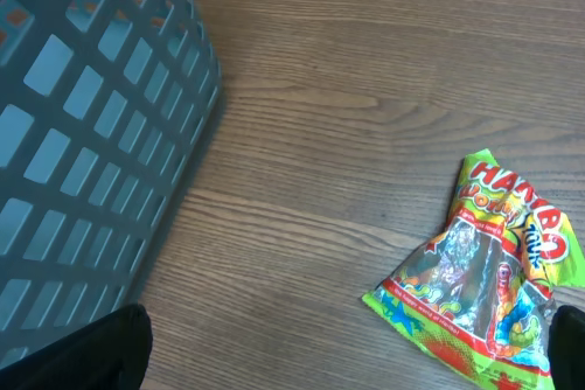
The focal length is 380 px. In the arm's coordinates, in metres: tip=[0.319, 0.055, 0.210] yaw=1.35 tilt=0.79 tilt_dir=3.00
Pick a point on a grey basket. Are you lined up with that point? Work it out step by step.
Grey basket: at (95, 72)
Where the gripper would land, going straight down: (365, 325)
Gap right in the image ≈ -0.136 m
Gap up in the image ≈ 0.122 m
Image right, in the arm's axes = (cos(yaw), sin(yaw)) = (cos(1.35), sin(1.35)) = (0.219, 0.976)
Image up, in the arm's axes = (-sin(yaw), cos(yaw)) = (-0.976, 0.219)
Move = gap right × image right + gap up × image up = -0.136 × (0.219, 0.976) + 0.122 × (-0.976, 0.219) = (-0.149, -0.106) m
New position = tip + move = (0.319, 0.055) + (-0.149, -0.106) = (0.170, -0.051) m
Length of the move = √((-0.149)² + (-0.106)²) = 0.183 m
Lined up (within 0.02 m)? 0.183 ≥ 0.02, so no
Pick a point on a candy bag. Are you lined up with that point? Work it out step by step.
Candy bag: at (464, 298)
Where the gripper would land, going straight down: (365, 325)
Gap right in the image ≈ 0.072 m
Gap up in the image ≈ 0.019 m
Image right, in the arm's axes = (cos(yaw), sin(yaw)) = (cos(1.35), sin(1.35)) = (0.219, 0.976)
Image up, in the arm's axes = (-sin(yaw), cos(yaw)) = (-0.976, 0.219)
Move = gap right × image right + gap up × image up = 0.072 × (0.219, 0.976) + 0.019 × (-0.976, 0.219) = (-0.003, 0.074) m
New position = tip + move = (0.319, 0.055) + (-0.003, 0.074) = (0.316, 0.129) m
Length of the move = √((-0.003)² + 0.074²) = 0.074 m
Lined up (within 0.02 m)? 0.074 ≥ 0.02, so no
